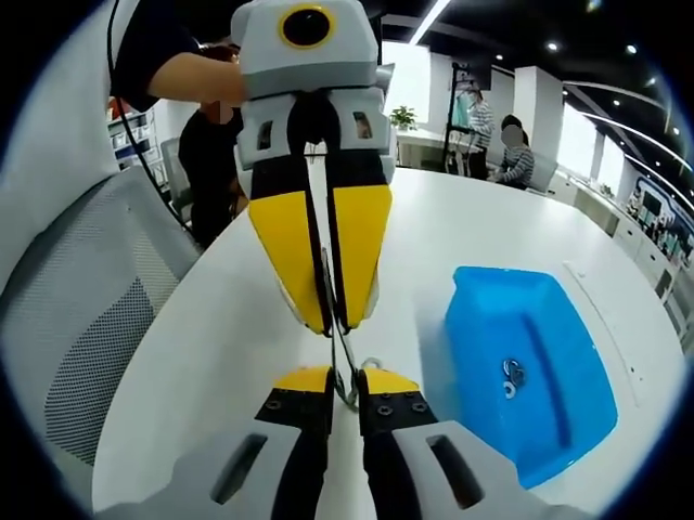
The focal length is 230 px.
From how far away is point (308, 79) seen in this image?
0.10 meters

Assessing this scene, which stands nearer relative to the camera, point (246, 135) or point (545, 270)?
point (246, 135)

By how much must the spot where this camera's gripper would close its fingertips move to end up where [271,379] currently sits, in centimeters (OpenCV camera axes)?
(-6.0, 2.3, 2.0)

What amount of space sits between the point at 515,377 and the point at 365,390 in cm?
14.2

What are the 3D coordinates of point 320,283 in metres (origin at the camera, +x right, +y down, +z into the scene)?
(-0.008, 0.006, 0.067)

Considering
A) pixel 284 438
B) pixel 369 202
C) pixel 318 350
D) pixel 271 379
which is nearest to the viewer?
pixel 284 438

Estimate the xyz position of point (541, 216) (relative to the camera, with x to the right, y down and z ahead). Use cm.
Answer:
(50.6, -12.6, 43.2)

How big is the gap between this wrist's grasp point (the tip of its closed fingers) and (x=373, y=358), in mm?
42

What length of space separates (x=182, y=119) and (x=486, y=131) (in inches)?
187.98

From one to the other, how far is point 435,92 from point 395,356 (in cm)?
453.6

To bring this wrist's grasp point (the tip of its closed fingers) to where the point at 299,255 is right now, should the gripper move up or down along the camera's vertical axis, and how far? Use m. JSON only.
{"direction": "up", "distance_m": 0.064}

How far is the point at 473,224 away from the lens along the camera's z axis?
1.149 feet

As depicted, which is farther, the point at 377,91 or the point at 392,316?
the point at 392,316

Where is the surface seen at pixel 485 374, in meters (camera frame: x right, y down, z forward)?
(0.081, 0.066, 0.107)

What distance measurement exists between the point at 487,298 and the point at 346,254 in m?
0.17

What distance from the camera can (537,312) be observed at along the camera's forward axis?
6.76 inches

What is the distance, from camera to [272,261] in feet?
0.22

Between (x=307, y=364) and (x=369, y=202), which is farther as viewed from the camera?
(x=307, y=364)

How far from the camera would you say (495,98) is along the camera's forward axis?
8.921 ft

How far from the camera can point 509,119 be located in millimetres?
1272

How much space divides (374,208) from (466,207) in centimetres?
42.0

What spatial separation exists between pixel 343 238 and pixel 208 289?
0.21 m

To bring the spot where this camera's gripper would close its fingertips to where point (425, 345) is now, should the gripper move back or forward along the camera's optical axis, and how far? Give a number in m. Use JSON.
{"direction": "forward", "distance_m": 0.047}

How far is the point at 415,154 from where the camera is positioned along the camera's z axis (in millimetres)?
2483

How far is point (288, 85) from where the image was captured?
96 mm

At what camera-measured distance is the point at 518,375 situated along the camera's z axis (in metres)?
0.13

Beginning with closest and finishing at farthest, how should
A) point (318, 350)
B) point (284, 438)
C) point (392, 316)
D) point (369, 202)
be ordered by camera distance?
point (284, 438) < point (369, 202) < point (318, 350) < point (392, 316)
